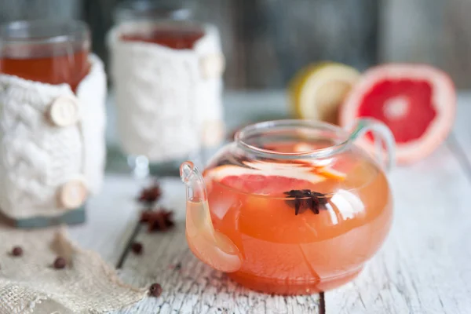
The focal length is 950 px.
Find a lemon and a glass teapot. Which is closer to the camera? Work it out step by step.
Lemon: pixel (321, 90), depth ≈ 97.1 cm
Glass teapot: pixel (291, 204), depth ≈ 65.5 cm
Depths: 65.5 < 97.1
Answer: glass teapot
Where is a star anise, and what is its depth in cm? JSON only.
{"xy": [306, 200], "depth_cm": 65.7}
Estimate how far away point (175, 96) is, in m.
0.865
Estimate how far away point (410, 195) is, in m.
0.839
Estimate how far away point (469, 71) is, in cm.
125.5
